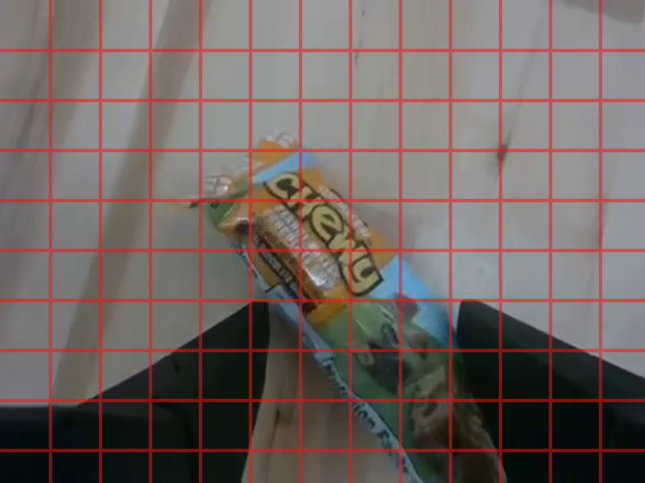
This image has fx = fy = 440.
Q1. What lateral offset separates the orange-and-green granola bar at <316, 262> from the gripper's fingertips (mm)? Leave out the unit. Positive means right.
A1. -12

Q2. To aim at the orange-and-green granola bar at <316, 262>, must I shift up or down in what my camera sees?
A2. up

